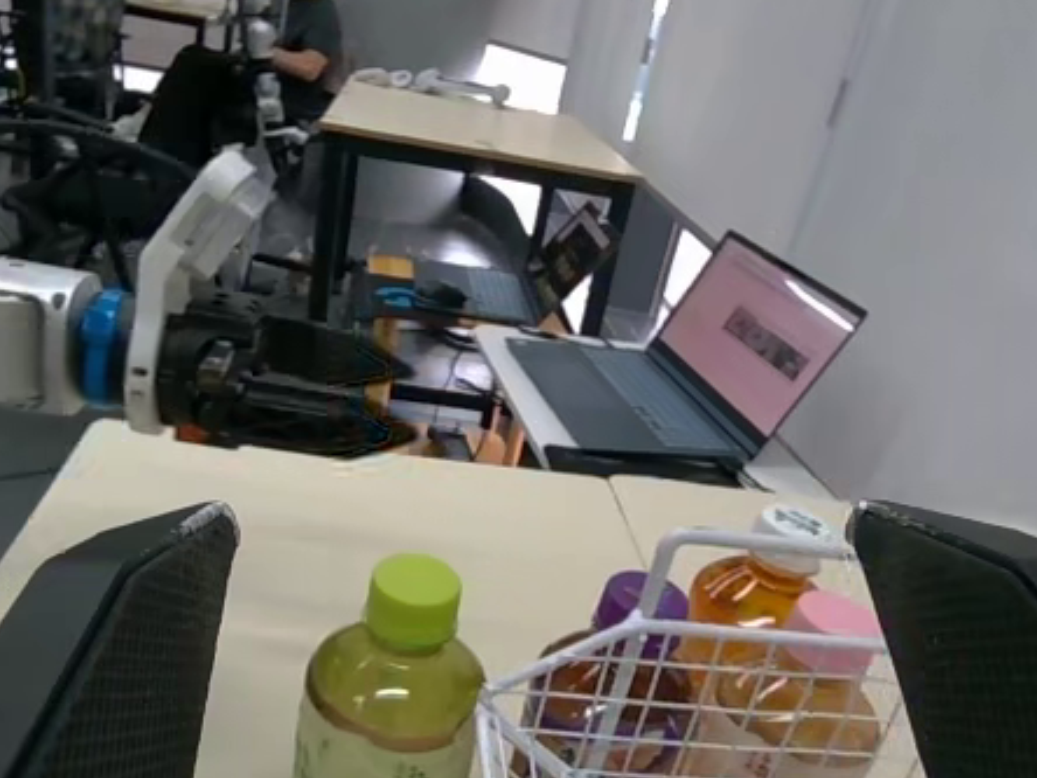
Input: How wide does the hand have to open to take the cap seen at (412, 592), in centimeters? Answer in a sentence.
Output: The real width of the cap seen at (412, 592) is roughly 2.9 cm.
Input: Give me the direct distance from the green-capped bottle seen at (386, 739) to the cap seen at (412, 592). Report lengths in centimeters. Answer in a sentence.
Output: The green-capped bottle seen at (386, 739) and the cap seen at (412, 592) sit about 4.9 cm from each other.
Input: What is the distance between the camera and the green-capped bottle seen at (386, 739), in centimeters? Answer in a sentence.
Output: The range from the camera to the green-capped bottle seen at (386, 739) is 30.1 cm.
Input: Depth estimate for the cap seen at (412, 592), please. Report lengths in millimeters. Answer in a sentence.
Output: The camera is separated from the cap seen at (412, 592) by 305 mm.
